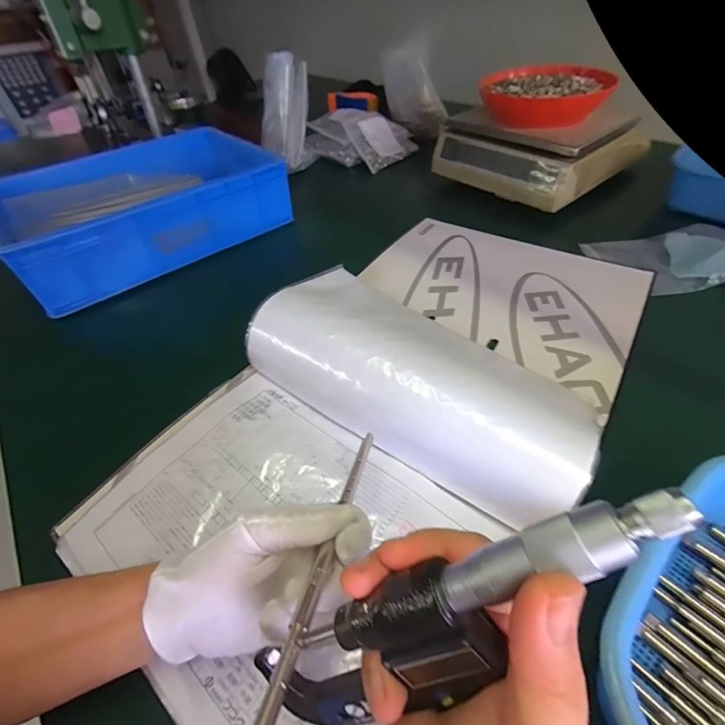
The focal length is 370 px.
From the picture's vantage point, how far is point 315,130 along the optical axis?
802 mm

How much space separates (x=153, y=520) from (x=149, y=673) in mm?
101

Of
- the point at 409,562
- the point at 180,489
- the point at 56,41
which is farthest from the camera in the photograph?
the point at 56,41

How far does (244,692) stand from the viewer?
23.1 cm

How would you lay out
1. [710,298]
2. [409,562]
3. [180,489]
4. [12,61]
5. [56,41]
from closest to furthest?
1. [409,562]
2. [180,489]
3. [710,298]
4. [56,41]
5. [12,61]

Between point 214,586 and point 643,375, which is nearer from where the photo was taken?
point 214,586

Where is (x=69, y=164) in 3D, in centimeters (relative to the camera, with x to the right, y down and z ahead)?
(-45.7, -31.0, 55.9)

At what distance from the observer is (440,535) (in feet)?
0.503

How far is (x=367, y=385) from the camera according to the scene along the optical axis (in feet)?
1.031

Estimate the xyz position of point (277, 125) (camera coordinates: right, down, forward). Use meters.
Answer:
(-0.173, -0.479, 0.729)

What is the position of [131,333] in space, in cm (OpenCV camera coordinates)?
(-37.2, -4.7, 59.0)

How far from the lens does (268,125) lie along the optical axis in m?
0.736

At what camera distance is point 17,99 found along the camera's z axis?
1636mm

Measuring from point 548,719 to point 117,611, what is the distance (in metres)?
0.222

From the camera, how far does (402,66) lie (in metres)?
0.750

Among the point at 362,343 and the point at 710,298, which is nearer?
the point at 362,343

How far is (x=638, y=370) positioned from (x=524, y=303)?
17.2cm

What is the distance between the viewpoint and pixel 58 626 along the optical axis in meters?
0.215

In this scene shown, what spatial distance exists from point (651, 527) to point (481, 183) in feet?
2.156

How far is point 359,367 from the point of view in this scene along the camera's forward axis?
0.320m

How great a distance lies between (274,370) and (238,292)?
0.986 feet

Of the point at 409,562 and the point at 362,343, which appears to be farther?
the point at 362,343

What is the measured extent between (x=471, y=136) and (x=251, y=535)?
0.702 meters
